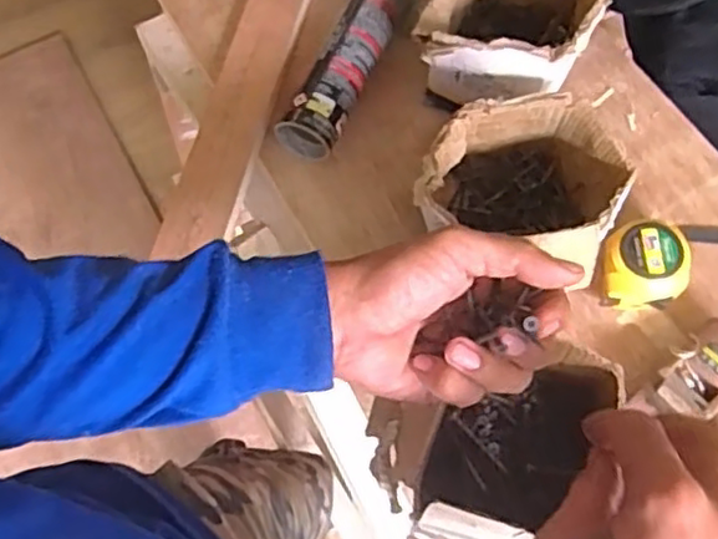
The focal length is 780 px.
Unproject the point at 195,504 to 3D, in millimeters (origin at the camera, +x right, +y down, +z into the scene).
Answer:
(-122, 176, 597)

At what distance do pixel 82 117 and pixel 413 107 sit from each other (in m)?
1.403

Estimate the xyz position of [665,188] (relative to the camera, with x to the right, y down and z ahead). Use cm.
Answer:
(24.8, -6.5, 62.3)

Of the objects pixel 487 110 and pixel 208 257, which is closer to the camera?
pixel 208 257

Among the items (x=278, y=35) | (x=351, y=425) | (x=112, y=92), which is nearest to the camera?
(x=278, y=35)

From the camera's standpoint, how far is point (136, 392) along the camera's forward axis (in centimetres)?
38.5

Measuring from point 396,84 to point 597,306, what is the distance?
26.0cm

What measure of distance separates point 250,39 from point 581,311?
367mm

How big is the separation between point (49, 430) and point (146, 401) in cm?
4.8

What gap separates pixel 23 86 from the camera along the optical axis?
188.5 centimetres

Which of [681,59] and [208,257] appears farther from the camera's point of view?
[681,59]

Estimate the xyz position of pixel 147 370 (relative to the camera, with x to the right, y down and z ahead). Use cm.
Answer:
(-10.1, 4.8, 37.9)

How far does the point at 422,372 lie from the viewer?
1.321ft

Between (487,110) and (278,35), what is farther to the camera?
(278,35)

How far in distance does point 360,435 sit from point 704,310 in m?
0.901

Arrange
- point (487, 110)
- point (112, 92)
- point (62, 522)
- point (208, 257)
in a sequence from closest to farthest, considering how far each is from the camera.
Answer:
point (62, 522)
point (208, 257)
point (487, 110)
point (112, 92)

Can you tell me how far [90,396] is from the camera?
0.378 m

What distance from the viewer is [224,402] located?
406 millimetres

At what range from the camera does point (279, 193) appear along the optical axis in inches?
25.77

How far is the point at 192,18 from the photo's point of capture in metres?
0.722

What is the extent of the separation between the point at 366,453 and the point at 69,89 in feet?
3.761

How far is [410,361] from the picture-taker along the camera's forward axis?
0.412m

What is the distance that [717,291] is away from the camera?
584 mm
